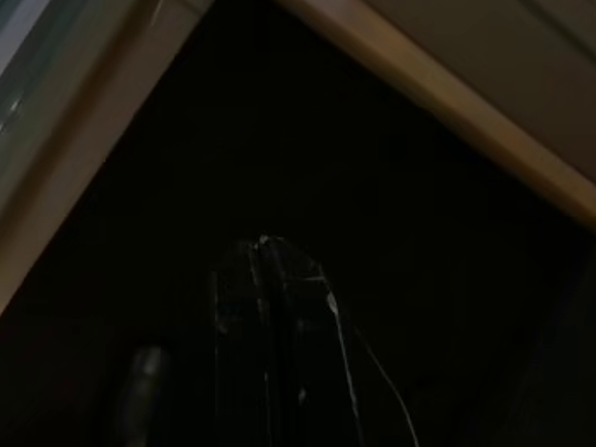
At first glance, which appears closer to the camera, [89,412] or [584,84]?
[584,84]

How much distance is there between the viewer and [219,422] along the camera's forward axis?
71mm

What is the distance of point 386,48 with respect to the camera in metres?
0.684

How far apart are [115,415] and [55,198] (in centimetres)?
22.4

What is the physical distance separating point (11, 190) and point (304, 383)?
0.555m

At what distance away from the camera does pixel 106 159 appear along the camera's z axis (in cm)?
68.0

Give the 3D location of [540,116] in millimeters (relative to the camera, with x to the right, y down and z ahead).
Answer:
(135, -60, 405)

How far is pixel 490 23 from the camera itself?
0.365m

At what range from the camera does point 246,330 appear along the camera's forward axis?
8.1 centimetres

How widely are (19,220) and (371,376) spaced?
643mm

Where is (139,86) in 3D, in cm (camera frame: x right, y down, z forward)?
(-15.9, -13.8, 68.0)

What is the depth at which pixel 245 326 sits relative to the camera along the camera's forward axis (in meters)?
0.081

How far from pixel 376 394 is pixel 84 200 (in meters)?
0.640

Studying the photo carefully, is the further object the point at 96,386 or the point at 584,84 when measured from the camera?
the point at 96,386

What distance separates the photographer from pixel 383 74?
0.718 metres

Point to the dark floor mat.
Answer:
(386, 208)

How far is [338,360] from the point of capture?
0.078 metres
